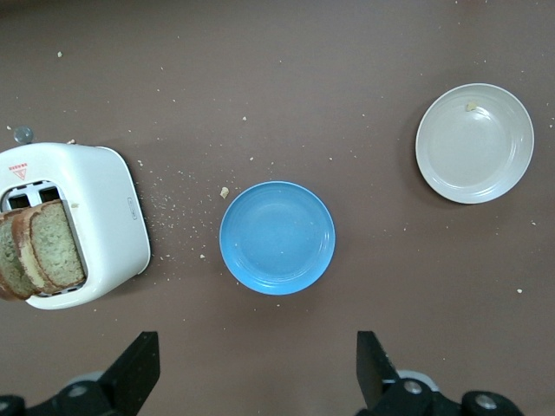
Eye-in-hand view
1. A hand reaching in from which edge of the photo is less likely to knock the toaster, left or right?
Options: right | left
right
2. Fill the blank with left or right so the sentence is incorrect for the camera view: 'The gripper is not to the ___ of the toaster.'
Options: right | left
right
